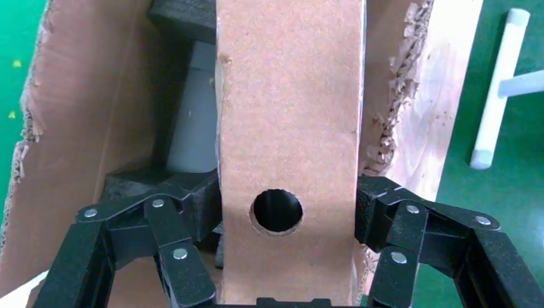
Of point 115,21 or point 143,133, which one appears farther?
point 143,133

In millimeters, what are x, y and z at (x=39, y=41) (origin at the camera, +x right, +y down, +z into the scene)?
(-186, -90, 253)

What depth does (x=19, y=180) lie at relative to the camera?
10.28 inches

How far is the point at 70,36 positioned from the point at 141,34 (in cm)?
13.0

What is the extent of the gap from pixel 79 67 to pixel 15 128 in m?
0.28

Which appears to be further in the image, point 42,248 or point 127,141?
point 127,141

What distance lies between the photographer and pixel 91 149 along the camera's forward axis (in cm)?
36.0

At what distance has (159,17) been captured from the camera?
0.40m

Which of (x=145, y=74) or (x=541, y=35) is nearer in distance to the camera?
(x=145, y=74)

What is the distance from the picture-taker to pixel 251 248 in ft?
0.41

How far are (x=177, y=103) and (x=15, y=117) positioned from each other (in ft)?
0.80

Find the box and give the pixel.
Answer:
(286, 92)

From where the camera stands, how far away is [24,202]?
0.27m

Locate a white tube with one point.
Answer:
(496, 92)

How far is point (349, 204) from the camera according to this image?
12.1 cm

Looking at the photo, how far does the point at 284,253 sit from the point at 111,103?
0.33 m

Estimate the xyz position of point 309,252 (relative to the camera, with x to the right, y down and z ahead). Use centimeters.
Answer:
(1.4, 3.6, 12.4)

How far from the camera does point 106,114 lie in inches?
14.70

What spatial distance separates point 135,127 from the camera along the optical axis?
0.45 metres
